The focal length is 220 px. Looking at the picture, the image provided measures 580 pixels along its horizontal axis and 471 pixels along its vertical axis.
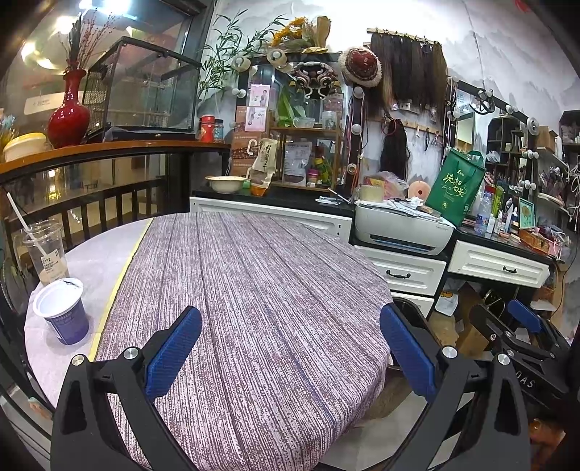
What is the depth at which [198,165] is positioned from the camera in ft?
4.780

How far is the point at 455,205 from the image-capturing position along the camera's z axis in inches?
30.66

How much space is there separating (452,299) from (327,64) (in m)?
1.468

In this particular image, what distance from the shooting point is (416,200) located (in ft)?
2.833

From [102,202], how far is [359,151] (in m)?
1.552

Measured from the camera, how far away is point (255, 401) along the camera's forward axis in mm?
173

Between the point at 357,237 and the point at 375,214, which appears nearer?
the point at 375,214

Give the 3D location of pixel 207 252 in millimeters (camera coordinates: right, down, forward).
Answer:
(-186, 20, 476)

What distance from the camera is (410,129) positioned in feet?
3.266

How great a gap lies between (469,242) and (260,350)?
0.954m

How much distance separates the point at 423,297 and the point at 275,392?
92.5 cm

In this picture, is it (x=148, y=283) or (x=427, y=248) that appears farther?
(x=427, y=248)

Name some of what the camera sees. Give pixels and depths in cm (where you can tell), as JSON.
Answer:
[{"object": "round table", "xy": [87, 261]}, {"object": "clear plastic cup", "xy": [45, 251]}, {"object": "blue tub", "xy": [61, 312]}, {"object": "purple-and-white striped cloth", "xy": [261, 308], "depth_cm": 31.4}]

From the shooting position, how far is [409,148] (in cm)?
104.0

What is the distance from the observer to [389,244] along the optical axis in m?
0.836

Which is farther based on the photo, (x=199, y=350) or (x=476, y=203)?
(x=476, y=203)

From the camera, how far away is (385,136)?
1031 mm

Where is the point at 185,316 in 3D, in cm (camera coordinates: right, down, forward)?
(-5.3, 3.7, 9.9)
